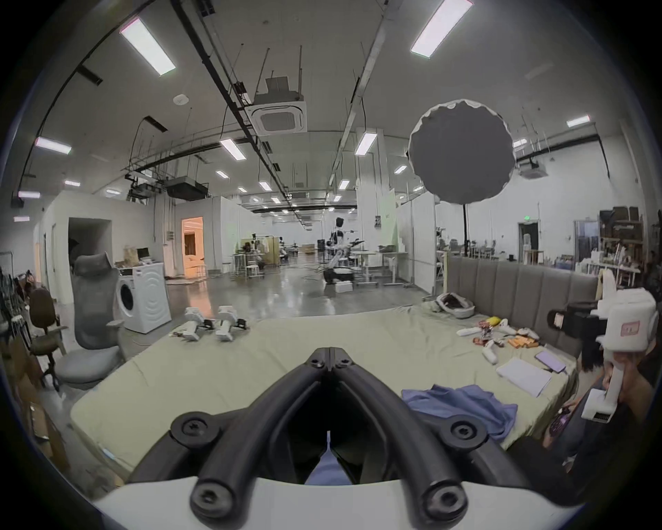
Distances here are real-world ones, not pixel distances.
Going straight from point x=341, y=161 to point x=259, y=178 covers 325 centimetres.
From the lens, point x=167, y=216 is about 536 centimetres away.
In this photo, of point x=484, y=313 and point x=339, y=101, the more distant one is point x=339, y=101.
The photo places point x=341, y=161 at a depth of 679 centimetres.
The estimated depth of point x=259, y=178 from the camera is 693 centimetres.
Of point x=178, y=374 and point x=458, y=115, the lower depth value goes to point x=178, y=374.
